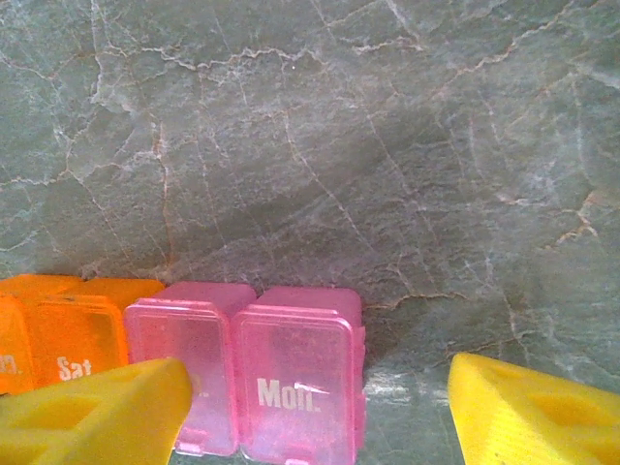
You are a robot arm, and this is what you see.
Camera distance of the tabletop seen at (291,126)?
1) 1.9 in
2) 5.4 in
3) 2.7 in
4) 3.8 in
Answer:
4)
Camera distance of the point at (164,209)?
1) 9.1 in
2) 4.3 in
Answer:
2)
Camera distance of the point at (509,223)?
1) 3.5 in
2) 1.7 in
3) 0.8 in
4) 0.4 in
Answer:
1)
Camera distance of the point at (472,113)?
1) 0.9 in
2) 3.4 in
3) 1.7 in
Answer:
2)
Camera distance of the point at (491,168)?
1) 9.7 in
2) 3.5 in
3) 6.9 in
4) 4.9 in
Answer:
2)
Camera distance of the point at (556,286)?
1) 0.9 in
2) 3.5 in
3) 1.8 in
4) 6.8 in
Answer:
2)
